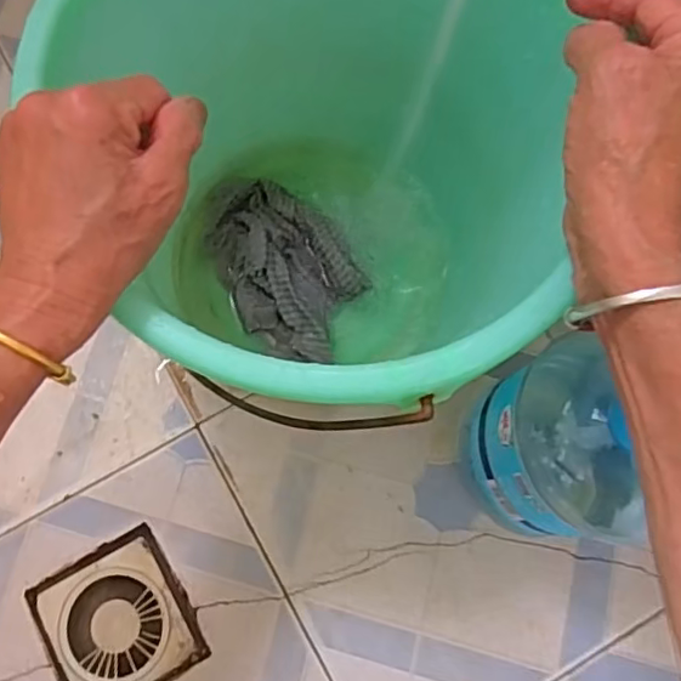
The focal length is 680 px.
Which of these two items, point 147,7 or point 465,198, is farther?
point 465,198

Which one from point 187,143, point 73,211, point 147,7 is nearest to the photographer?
point 73,211

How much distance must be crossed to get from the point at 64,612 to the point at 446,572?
0.30 metres

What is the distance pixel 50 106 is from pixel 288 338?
1.042ft

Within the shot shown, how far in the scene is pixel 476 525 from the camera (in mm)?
558

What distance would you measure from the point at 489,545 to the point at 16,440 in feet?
1.28

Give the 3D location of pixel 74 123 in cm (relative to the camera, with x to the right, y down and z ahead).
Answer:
(-10.1, -8.2, 24.6)

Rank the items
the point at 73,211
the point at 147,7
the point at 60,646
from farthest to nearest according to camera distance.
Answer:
1. the point at 60,646
2. the point at 147,7
3. the point at 73,211

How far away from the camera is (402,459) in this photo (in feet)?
1.83

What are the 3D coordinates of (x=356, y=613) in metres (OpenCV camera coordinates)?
(0.011, 0.210, 0.529)

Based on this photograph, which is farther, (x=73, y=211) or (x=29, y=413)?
(x=29, y=413)

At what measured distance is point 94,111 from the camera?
24.8 cm

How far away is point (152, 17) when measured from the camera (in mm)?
397

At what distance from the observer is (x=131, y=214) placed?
0.852 feet

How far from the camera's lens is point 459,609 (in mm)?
537

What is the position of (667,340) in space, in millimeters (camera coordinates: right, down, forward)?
(115, 0, 253)

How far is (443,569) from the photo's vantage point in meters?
0.54

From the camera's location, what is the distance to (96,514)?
537 millimetres

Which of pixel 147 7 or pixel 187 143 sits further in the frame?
pixel 147 7

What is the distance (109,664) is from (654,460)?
43.6cm

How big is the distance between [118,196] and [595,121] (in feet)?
0.60

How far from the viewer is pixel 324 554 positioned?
54.0cm

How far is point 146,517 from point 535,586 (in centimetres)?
31.0
